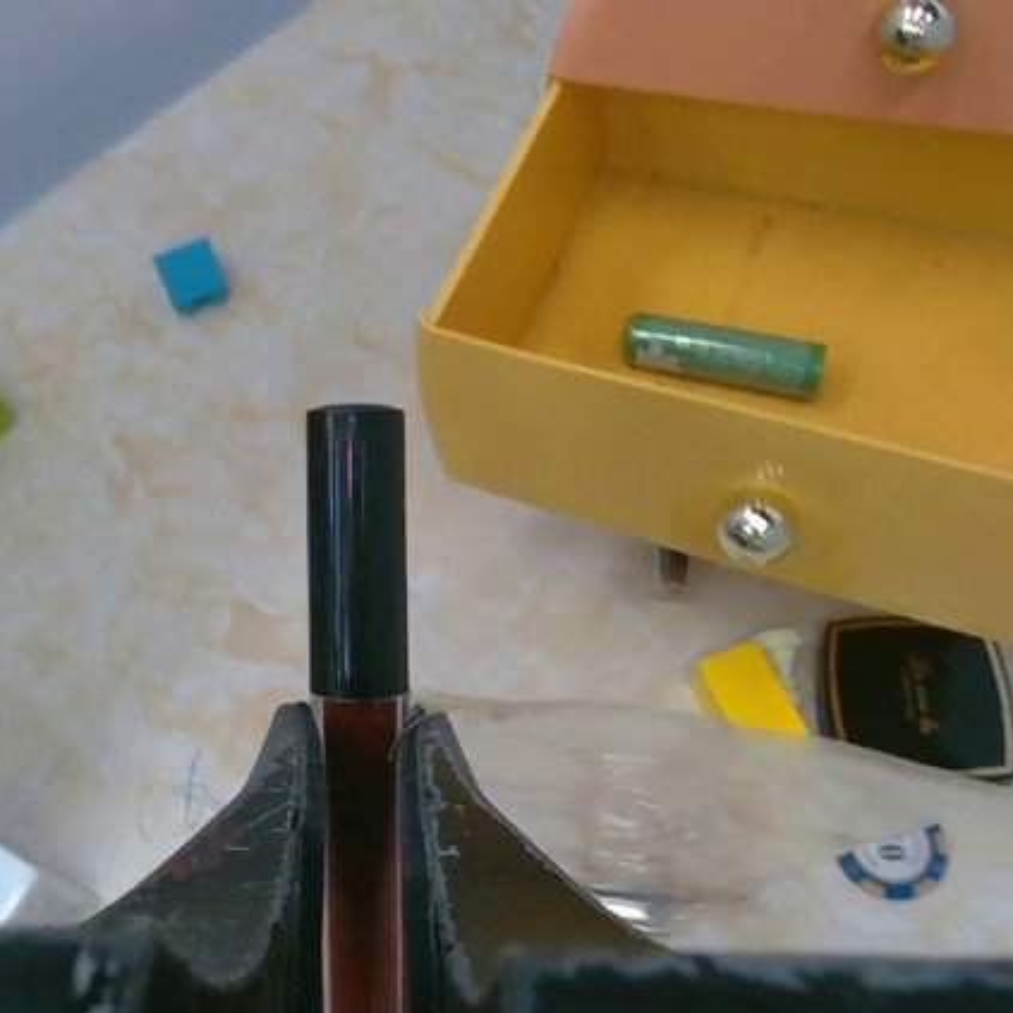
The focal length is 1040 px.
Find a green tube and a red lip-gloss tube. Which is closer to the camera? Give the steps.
Green tube: at (736, 358), depth: about 35.6 cm
Red lip-gloss tube: at (355, 537), depth: about 13.5 cm
Compare the depths: 13.5 < 35.6
Closer: red lip-gloss tube
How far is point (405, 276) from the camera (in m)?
0.56
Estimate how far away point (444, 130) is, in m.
0.61
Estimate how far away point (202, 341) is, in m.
0.55
